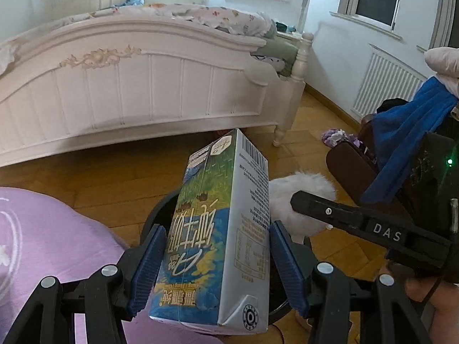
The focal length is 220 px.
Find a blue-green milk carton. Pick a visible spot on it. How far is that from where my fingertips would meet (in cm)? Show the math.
Where the fingertips would meet: at (216, 230), depth ≈ 13.1 cm
Blue-green milk carton: at (219, 234), depth ≈ 9.2 cm
Ahead = object depth − fingertip depth = 9.2 − 13.1 = -3.9 cm
Right of the fingertips ≈ 0.1 cm
Down from the fingertips ≈ -0.8 cm
Distance = √(ahead² + right² + down²) = √((-3.9)² + 0.1² + (-0.8)²) = 4.0 cm
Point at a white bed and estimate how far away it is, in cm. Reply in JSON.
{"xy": [122, 84], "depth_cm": 76.6}
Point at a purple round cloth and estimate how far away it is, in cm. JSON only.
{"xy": [36, 238], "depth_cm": 16.9}
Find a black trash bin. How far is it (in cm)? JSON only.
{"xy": [156, 216], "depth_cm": 33.8}
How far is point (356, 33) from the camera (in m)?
1.332
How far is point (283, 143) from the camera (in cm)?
134.9
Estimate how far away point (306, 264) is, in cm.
7.6
